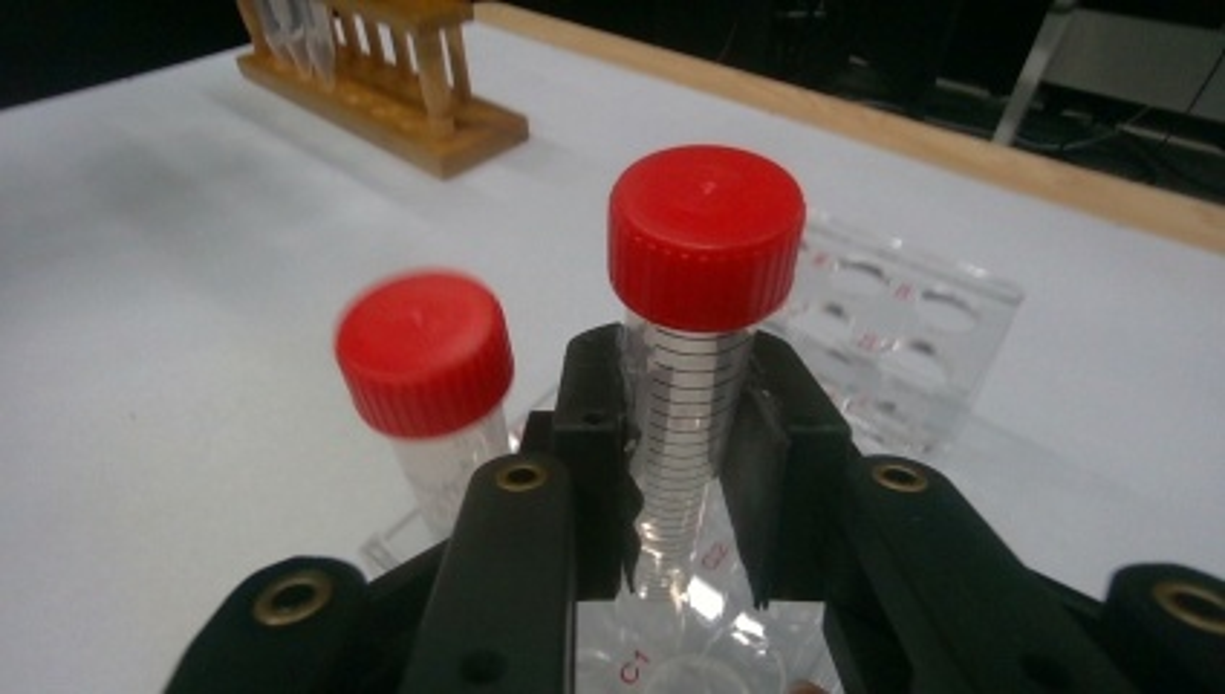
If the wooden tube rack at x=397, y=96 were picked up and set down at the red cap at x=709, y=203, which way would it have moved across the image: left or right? Right.
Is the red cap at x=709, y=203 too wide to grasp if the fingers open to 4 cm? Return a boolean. False
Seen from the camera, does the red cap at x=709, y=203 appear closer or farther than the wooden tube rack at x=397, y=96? Closer.
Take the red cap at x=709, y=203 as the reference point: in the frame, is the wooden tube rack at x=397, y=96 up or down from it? Up.
